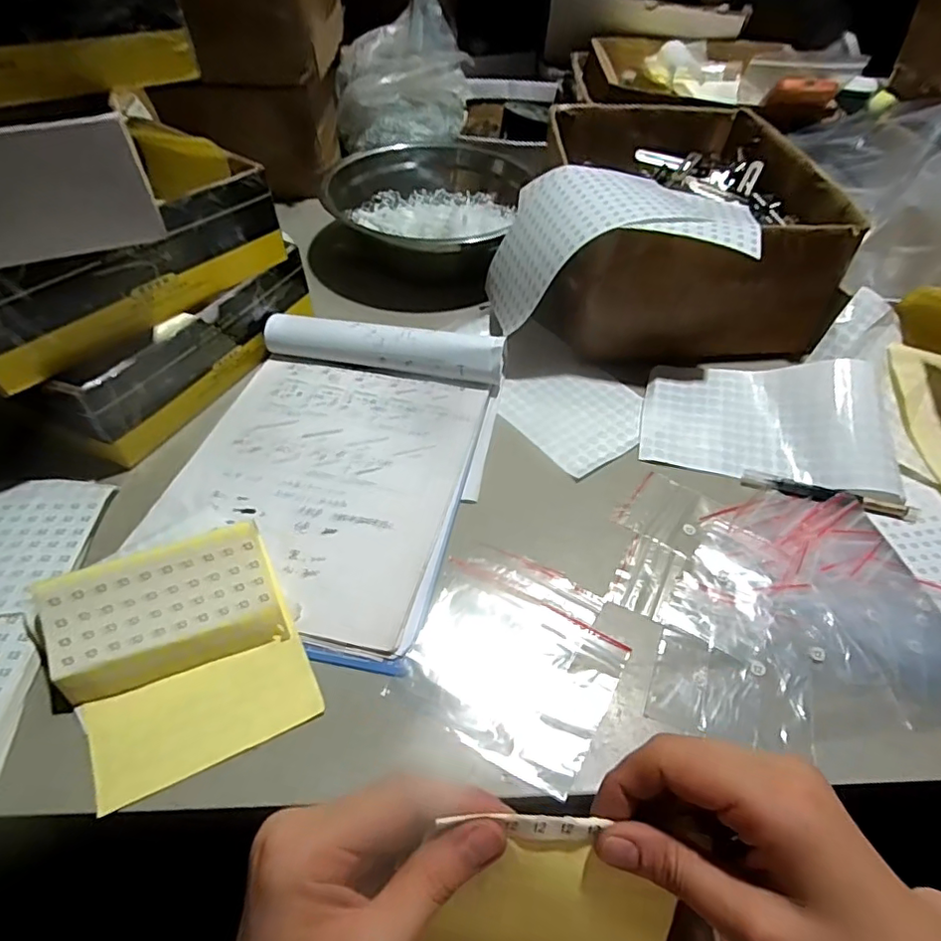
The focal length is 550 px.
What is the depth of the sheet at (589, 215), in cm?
53.6
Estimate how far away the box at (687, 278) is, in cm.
60.9
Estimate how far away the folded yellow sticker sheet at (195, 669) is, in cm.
33.2
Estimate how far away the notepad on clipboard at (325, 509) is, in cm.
44.0
